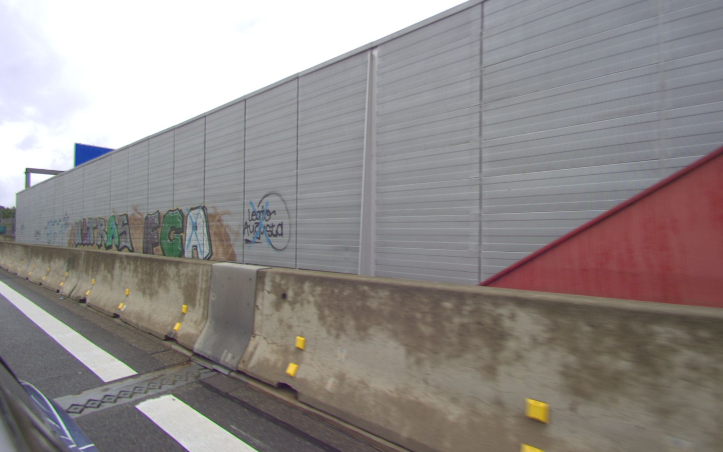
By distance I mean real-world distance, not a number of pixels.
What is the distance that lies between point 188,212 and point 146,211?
122 inches

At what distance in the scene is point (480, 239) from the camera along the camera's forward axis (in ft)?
17.4

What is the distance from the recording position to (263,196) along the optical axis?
8.69m

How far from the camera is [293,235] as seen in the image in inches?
313

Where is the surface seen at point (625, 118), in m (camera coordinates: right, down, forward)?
(2.91, -1.15, 4.24)

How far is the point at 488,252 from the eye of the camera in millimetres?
5181

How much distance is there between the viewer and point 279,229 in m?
8.22

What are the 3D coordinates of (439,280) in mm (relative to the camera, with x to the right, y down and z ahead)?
(1148, 782, 5669)

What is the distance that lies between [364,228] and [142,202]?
33.7 feet

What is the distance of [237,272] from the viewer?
9454mm

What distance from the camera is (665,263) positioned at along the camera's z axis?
2550mm

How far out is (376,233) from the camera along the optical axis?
651 centimetres

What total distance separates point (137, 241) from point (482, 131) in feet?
42.9

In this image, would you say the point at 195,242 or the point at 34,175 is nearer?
the point at 195,242

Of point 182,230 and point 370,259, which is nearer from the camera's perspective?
point 370,259

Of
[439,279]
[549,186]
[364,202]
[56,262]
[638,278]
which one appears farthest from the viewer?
[56,262]

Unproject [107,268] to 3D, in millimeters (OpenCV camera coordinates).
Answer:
(-4682, 759, 6980)

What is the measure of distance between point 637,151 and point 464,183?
203 centimetres

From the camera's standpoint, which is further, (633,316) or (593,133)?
(593,133)

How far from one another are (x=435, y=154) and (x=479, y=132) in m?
0.74

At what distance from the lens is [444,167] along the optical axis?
5.72 m

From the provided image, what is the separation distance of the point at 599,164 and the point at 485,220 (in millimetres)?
1473

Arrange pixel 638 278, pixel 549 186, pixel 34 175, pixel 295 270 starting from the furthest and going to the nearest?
pixel 34 175 → pixel 295 270 → pixel 549 186 → pixel 638 278
